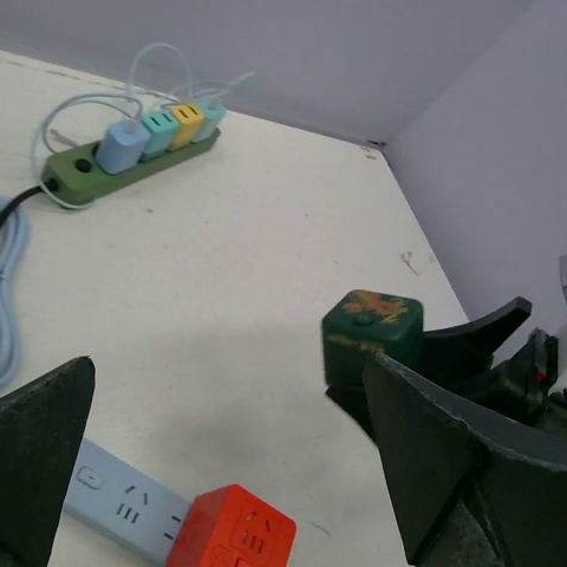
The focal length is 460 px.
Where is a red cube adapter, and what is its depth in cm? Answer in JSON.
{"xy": [230, 528], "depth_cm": 29.5}
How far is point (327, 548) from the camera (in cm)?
42.1
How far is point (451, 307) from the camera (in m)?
0.755
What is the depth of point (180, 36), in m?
0.595
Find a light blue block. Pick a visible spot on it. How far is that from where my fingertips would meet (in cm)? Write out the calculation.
Where the fingertips would meet: pixel (230, 363), depth ~ 14.8 cm
Light blue block: pixel (121, 148), depth ~ 43.6 cm
Forward = object depth - fingertip depth = 43.6 - 14.8 = 28.8 cm
Right of the fingertips ~ -12.0 cm
Down from the fingertips ~ -15.7 cm
Straight-line distance = sqrt(forward**2 + right**2 + down**2) = sqrt(28.8**2 + (-12.0)**2 + (-15.7)**2) = 34.9 cm
